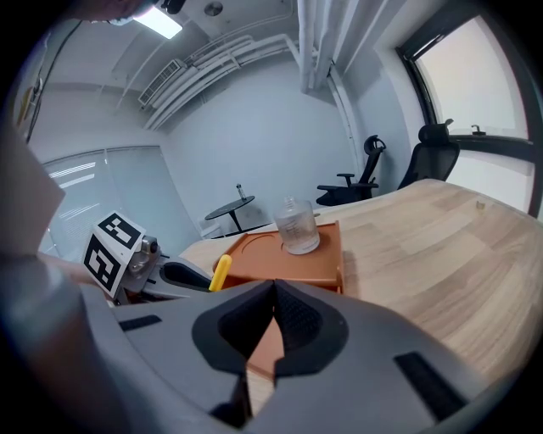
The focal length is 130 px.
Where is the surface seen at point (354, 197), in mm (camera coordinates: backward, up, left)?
(-1181, 191, -831)

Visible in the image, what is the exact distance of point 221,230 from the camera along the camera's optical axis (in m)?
2.55

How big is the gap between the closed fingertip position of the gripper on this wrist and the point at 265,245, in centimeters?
17.3

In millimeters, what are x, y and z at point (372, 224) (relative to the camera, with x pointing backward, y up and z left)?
(-305, -21, -278)

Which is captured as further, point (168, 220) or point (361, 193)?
point (168, 220)

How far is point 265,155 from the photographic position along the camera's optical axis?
6.133ft

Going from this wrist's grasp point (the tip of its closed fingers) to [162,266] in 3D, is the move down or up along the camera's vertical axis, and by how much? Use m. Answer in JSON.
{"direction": "down", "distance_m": 0.023}

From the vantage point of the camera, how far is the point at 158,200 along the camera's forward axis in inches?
69.54

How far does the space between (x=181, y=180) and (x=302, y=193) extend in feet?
7.58

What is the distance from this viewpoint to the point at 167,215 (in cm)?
189.6

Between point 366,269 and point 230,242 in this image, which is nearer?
point 366,269

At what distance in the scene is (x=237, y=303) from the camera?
0.07 meters

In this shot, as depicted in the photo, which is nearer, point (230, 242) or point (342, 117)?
point (230, 242)

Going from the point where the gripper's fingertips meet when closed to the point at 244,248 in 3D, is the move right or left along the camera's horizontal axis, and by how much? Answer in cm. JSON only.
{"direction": "left", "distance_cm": 6.0}

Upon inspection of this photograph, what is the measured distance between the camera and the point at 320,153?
173.2 centimetres

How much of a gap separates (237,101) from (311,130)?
1274 mm

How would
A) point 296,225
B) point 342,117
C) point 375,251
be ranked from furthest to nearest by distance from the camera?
point 342,117 → point 375,251 → point 296,225

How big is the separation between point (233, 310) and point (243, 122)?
2.29 m

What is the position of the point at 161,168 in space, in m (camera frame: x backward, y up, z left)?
(-1.875, 0.904, 2.080)

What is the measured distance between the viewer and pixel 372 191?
1.48 metres

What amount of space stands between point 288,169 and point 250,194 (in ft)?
2.44

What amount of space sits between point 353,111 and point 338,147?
0.55m

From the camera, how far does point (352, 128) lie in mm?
1167

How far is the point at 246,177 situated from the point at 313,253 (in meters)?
2.04

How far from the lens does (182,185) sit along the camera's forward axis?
222.3 centimetres

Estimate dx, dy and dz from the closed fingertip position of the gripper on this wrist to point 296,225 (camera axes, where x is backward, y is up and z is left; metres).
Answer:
(-0.085, 0.039, -0.043)

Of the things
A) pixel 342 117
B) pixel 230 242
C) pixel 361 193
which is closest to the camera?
pixel 230 242
